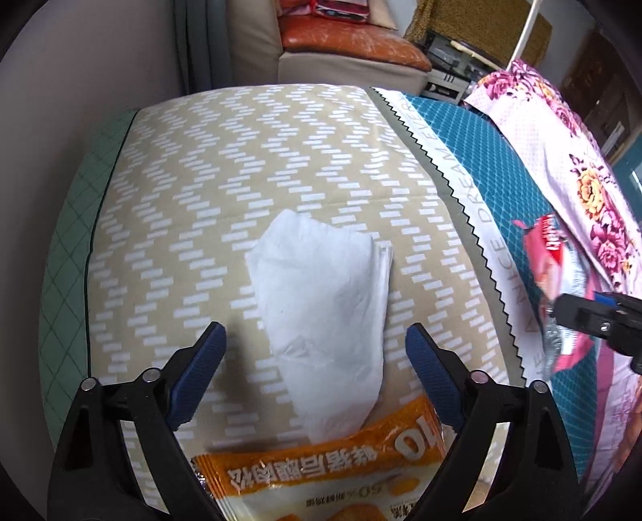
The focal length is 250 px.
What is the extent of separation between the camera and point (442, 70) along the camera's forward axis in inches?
37.91

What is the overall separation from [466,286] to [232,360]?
0.531 feet

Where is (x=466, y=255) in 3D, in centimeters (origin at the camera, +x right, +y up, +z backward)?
(11.8, 0.4, -16.5)

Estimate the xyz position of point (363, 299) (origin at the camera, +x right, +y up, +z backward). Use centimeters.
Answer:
(2.9, -2.3, -14.1)

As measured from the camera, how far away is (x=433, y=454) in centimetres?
8.5

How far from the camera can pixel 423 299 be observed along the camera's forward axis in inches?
5.74

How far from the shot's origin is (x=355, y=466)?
83mm

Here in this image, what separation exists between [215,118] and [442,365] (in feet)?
0.841

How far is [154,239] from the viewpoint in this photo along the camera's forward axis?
138mm

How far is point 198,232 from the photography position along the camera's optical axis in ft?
0.474

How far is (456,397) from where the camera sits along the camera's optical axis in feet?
0.208

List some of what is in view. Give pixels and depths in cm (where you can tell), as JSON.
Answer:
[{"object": "orange snack bag", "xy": [321, 481]}, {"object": "patterned cloth", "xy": [249, 168], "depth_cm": 17.1}, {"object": "crumpled white tissue", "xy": [325, 305], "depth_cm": 13.7}]

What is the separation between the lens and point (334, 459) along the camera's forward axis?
8.6 centimetres

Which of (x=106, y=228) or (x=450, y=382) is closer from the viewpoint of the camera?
(x=450, y=382)

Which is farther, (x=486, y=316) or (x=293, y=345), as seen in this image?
(x=486, y=316)

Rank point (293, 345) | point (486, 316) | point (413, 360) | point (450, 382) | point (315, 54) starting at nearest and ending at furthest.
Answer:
point (450, 382)
point (413, 360)
point (293, 345)
point (486, 316)
point (315, 54)

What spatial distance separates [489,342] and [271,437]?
0.514 ft

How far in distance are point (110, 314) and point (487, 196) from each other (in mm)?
336
